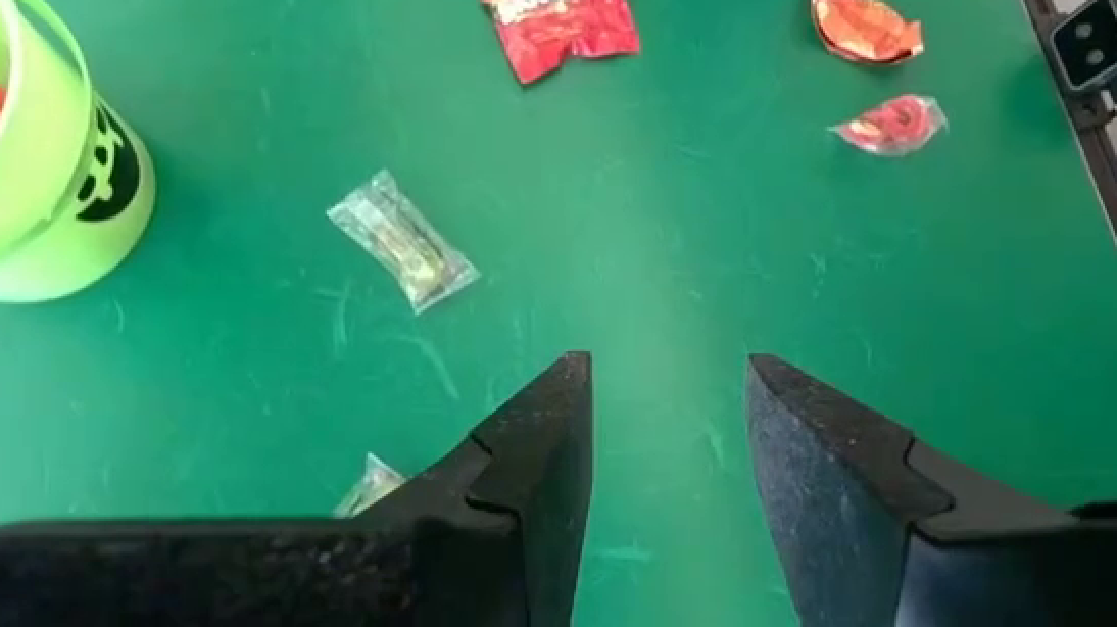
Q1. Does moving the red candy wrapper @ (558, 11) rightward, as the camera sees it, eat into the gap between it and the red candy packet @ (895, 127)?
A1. yes

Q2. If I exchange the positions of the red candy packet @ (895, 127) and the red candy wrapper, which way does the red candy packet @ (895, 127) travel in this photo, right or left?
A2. left

